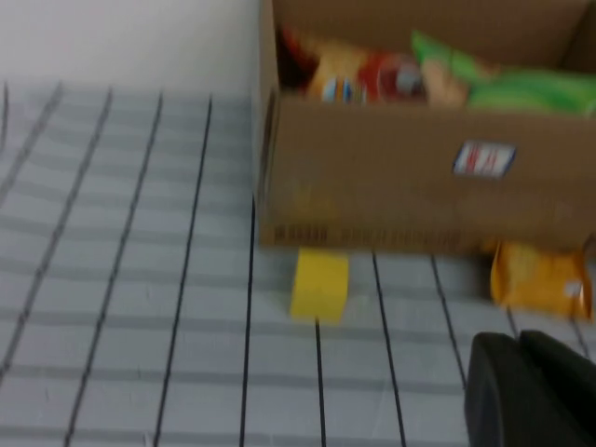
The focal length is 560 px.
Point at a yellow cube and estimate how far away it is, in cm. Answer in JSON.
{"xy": [319, 295], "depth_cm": 38.1}
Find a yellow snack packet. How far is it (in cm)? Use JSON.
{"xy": [531, 278], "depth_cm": 41.6}
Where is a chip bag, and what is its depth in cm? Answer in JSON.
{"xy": [352, 74], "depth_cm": 46.5}
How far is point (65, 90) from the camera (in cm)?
56.3
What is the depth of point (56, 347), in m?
0.362
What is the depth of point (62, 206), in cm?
45.2
